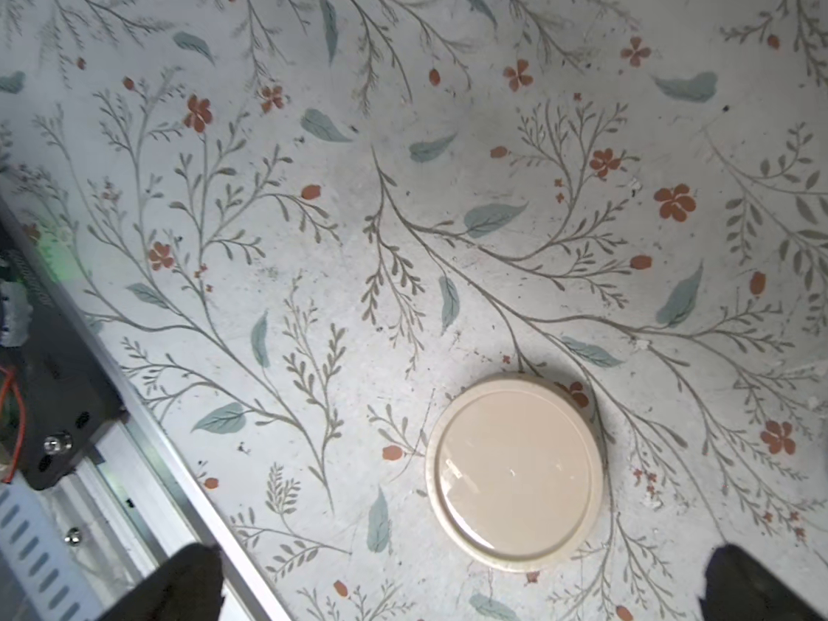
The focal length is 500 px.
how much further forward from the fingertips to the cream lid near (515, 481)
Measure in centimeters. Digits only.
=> 10.0
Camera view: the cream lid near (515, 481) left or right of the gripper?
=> right
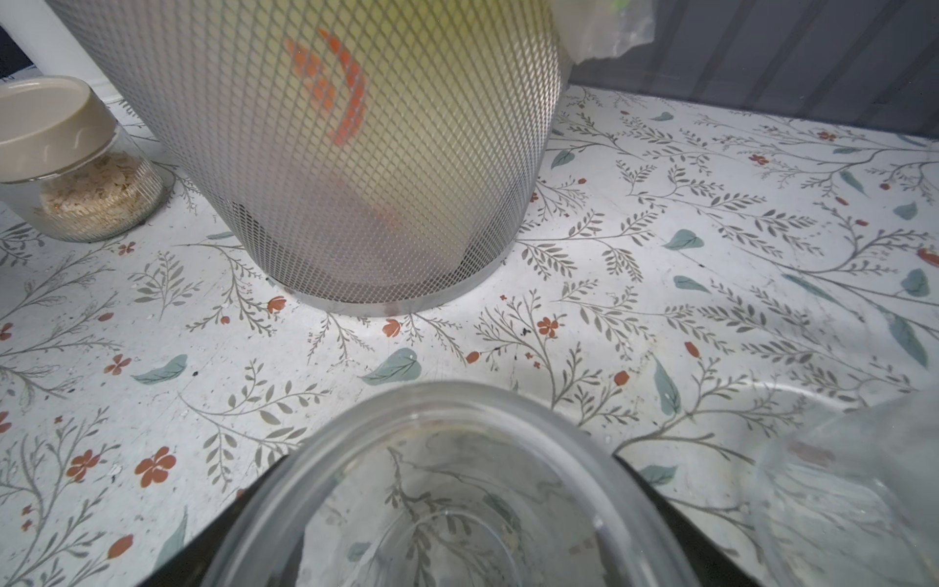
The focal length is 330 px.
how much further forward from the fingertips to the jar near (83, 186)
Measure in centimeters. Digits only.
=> 15.6
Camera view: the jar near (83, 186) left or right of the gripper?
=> left
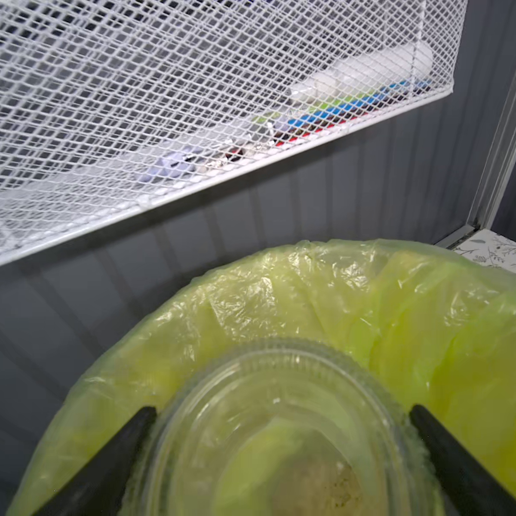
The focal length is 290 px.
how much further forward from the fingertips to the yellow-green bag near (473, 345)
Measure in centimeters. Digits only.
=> 6.0
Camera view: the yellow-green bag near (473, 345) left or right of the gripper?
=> right
